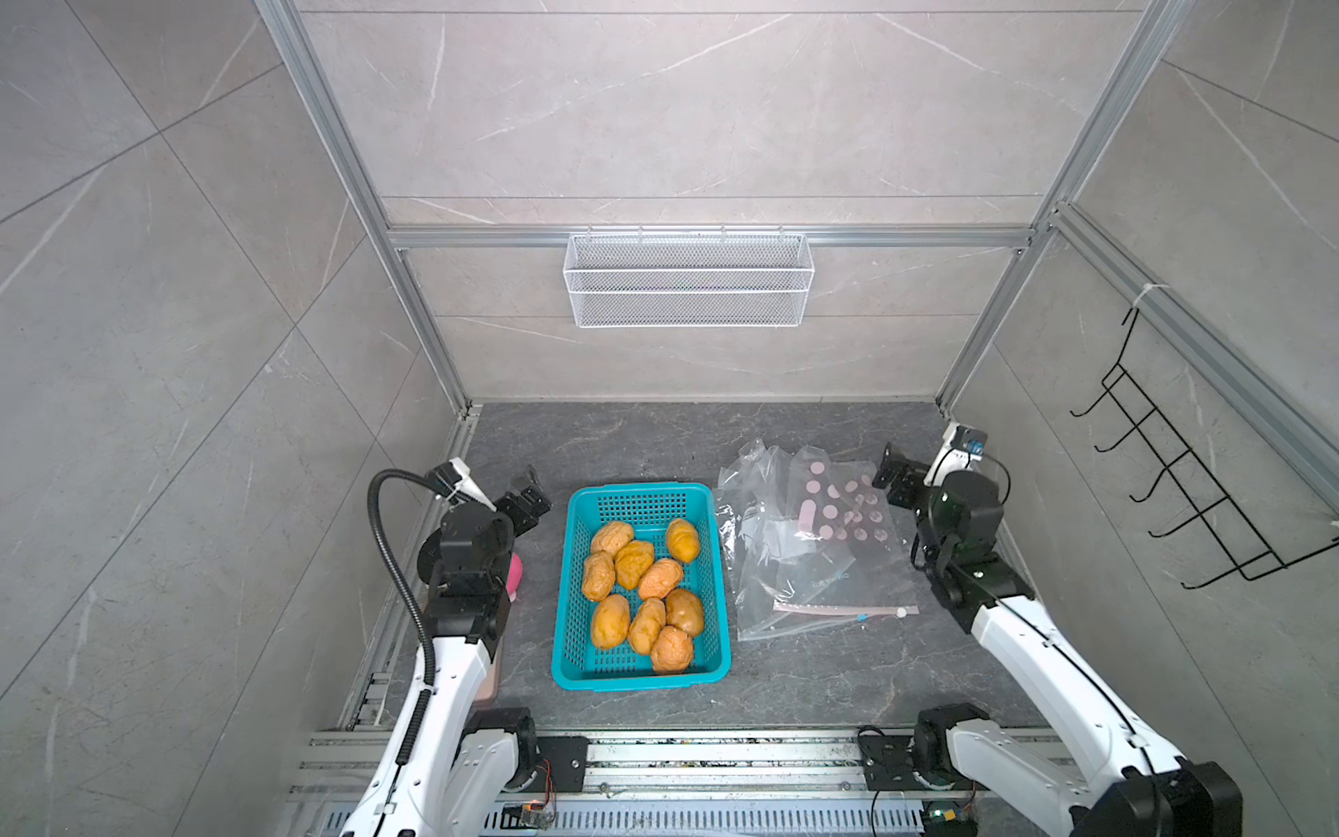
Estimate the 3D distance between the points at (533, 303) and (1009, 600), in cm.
95.8
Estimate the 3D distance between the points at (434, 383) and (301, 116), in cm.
53.5
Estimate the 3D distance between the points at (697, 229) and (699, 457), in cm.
46.8
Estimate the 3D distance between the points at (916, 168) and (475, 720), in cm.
108.5
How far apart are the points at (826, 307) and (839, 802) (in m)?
0.869
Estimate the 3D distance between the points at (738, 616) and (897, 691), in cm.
27.8
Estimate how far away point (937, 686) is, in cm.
82.6
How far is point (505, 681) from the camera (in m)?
0.834
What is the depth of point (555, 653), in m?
0.758
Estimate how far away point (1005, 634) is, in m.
0.521
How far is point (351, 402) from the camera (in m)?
0.860
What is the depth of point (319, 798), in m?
0.730
